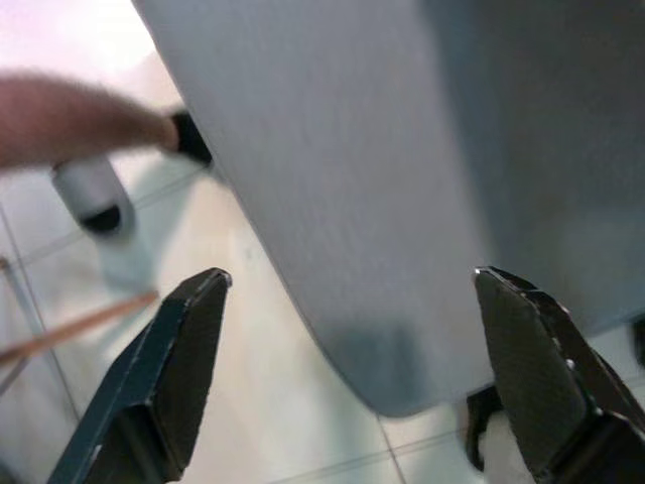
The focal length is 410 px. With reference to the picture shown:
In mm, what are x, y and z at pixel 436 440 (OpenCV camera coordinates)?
(170, 303, 620)

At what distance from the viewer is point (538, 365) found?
80 millimetres

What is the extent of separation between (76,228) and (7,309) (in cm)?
21.2

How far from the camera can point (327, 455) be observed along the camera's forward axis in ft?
2.141

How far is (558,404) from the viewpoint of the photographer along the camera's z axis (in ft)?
0.239

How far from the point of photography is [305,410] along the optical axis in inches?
25.83

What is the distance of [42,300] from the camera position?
73.8 cm

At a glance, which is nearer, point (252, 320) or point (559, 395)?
point (559, 395)

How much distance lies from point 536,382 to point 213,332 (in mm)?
72

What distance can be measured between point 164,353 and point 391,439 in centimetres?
64.2

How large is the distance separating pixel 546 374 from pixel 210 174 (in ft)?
2.156

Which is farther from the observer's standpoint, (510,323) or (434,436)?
(434,436)

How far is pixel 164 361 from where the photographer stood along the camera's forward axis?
0.236 ft

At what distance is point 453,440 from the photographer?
615 mm

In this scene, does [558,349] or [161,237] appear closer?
[558,349]

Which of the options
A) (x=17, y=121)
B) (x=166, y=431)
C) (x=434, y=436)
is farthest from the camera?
(x=434, y=436)

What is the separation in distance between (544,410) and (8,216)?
92.3 cm

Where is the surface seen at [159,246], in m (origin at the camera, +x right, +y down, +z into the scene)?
(-0.278, 0.010, 0.687)

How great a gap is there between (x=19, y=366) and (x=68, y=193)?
366 millimetres

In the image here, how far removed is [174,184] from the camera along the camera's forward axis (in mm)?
686

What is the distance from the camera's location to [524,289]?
90 mm

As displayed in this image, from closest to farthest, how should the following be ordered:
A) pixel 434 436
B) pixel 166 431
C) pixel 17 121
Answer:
pixel 166 431, pixel 17 121, pixel 434 436

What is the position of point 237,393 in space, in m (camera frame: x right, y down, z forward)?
(-0.145, 0.252, 0.674)
